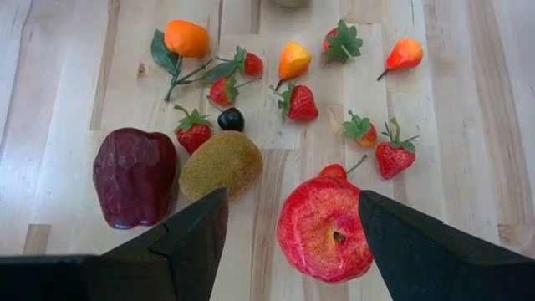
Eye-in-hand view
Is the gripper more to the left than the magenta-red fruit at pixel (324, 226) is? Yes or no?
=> Yes.
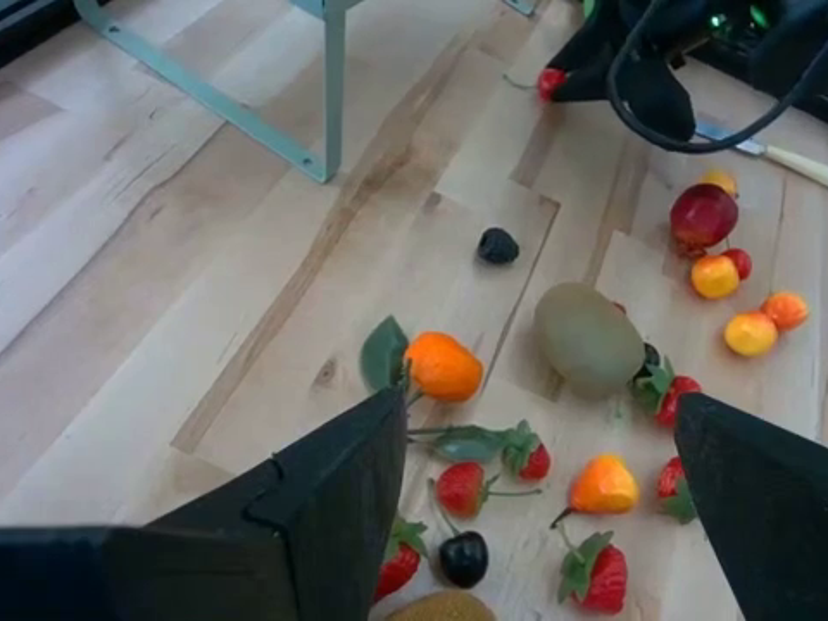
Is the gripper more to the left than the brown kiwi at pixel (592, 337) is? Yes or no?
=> Yes.
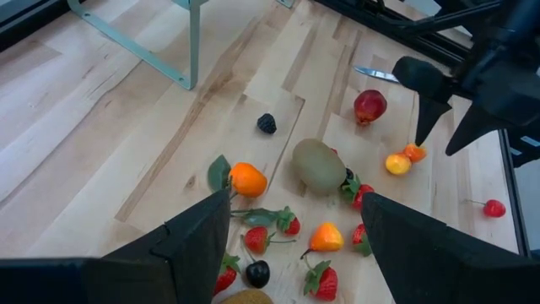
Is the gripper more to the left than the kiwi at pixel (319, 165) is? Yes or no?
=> Yes.
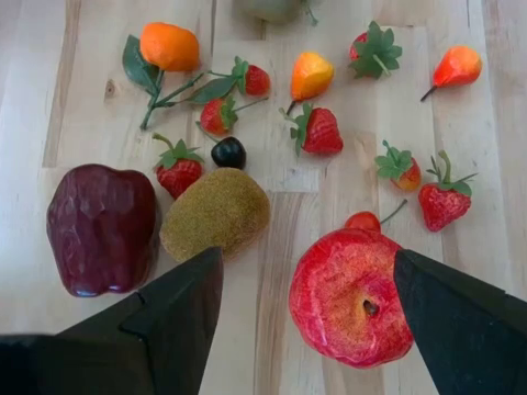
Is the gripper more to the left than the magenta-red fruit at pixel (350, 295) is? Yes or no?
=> Yes.
